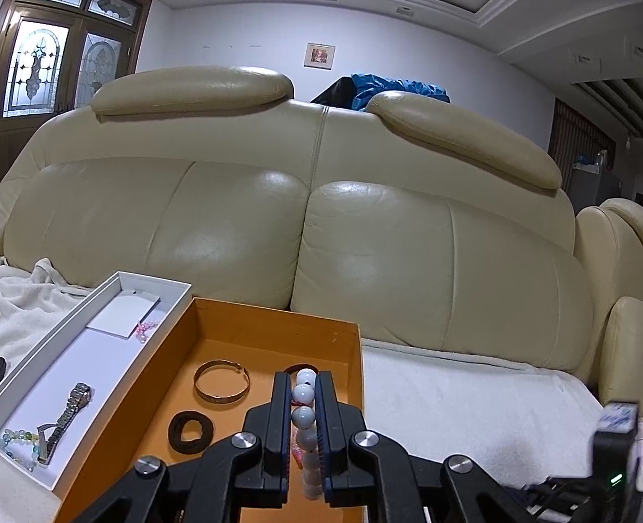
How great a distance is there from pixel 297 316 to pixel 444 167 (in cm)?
46.9

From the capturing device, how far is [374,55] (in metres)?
3.153

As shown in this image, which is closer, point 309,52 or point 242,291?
point 242,291

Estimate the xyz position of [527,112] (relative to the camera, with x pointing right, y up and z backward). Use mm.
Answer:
(2763, 2080, -3089)

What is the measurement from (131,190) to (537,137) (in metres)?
4.529

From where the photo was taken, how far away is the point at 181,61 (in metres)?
3.299

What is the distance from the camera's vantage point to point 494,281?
1.514 ft

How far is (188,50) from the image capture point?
324.8cm

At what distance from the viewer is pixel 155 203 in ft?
1.549

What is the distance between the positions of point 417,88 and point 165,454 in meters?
1.080

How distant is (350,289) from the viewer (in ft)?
1.525

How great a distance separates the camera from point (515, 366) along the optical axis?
1.449ft

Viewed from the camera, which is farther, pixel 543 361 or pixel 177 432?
pixel 543 361

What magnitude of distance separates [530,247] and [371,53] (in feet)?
12.069

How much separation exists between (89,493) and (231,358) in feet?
0.745

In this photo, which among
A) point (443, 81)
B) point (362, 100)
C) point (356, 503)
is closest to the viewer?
point (356, 503)

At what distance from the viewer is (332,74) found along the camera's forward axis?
10.758 ft

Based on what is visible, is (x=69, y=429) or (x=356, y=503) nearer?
(x=356, y=503)

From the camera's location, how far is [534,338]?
0.456 meters

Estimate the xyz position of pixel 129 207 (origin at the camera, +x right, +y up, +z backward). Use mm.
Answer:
(-336, 107, -463)

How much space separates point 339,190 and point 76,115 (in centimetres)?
78.0

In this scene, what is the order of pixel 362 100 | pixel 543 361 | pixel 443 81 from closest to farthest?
pixel 543 361, pixel 362 100, pixel 443 81

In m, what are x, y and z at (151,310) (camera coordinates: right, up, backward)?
(-0.244, -0.066, -0.389)
